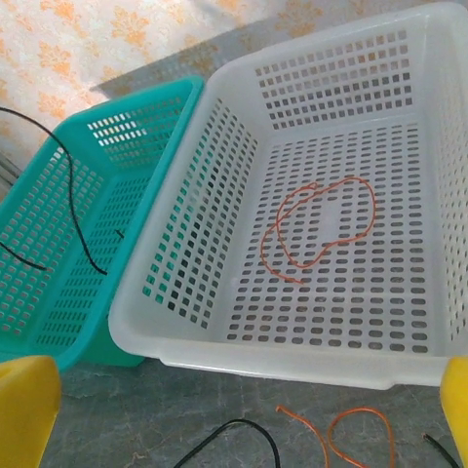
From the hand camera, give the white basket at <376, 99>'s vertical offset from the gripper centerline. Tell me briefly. About 0.02 m up.
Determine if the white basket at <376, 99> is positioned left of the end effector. no
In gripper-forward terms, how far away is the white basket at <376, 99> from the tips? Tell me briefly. Roughly 0.37 m ahead of the tips.
